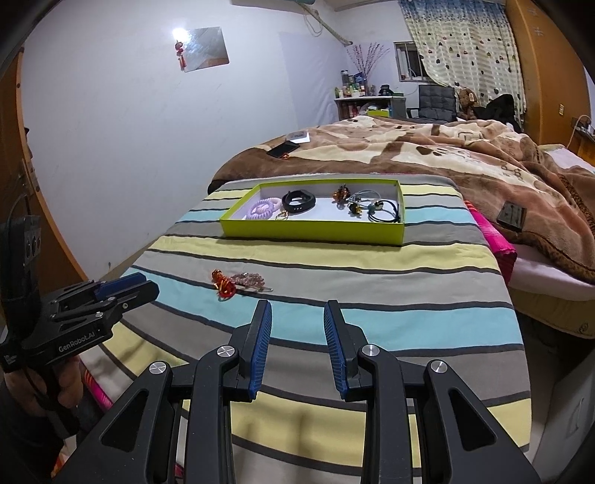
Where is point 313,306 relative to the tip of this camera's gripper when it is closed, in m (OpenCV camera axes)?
(0.017, 0.020, 0.099)

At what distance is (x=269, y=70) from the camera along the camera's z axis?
1.580 m

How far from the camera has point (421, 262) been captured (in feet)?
0.792

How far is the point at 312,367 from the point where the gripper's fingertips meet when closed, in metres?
0.076

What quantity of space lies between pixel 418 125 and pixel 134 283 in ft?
4.856

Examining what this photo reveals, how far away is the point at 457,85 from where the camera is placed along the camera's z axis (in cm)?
146.4

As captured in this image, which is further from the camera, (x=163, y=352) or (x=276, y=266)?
(x=276, y=266)

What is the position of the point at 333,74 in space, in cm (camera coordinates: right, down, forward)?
(44.4, -208.4, 211.0)

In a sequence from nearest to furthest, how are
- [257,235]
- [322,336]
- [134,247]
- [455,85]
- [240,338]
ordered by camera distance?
[240,338]
[322,336]
[257,235]
[134,247]
[455,85]

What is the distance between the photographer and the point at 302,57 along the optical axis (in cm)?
174.6

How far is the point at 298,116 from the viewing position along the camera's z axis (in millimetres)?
2002

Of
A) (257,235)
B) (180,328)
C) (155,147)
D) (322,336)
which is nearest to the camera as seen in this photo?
(322,336)

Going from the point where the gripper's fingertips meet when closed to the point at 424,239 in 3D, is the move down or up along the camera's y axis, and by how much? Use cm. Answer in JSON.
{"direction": "up", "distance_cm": 5.1}

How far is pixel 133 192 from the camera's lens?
1.221m

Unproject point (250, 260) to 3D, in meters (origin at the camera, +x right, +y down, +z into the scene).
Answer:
(-0.062, 0.014, 0.307)

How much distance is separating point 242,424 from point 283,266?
0.626ft

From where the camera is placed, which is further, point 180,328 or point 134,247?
point 134,247

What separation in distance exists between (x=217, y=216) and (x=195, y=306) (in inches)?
9.66

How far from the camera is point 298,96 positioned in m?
1.904

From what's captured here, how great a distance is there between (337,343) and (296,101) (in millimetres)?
2375

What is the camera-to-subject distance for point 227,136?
1.583 metres

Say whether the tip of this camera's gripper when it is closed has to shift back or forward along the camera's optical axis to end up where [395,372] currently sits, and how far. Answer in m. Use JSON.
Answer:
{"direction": "back", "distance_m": 0.065}

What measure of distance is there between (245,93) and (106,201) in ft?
4.404

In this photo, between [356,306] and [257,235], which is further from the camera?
[257,235]

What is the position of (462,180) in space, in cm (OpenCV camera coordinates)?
(49.6, -20.7, 52.6)

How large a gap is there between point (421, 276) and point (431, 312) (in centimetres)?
5.0

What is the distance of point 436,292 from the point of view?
8.01 inches
